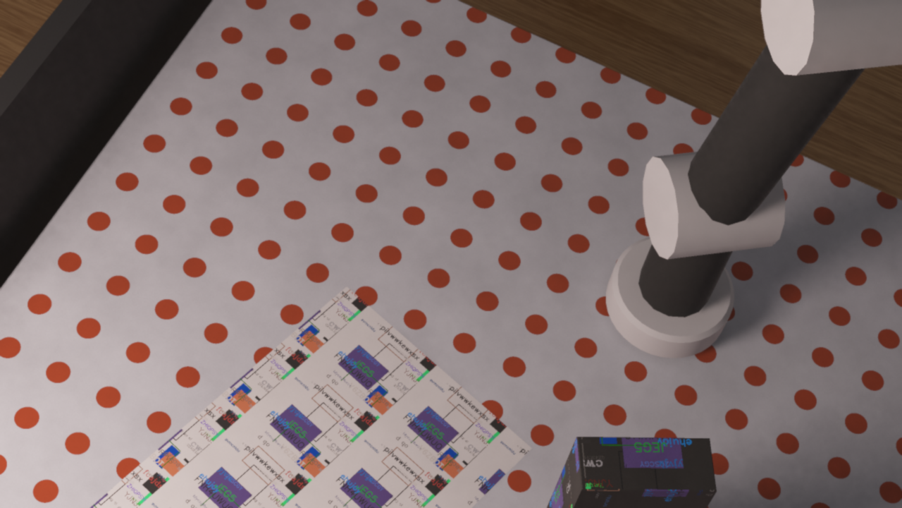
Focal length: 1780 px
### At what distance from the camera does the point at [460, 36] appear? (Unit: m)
1.66 m

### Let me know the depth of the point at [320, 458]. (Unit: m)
1.42 m

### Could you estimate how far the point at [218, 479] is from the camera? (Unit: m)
1.40 m

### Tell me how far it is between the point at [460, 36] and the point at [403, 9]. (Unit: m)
0.06 m

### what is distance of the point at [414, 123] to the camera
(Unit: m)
1.60 m

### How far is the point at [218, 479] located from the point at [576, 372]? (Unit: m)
0.31 m

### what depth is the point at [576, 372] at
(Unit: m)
1.49 m

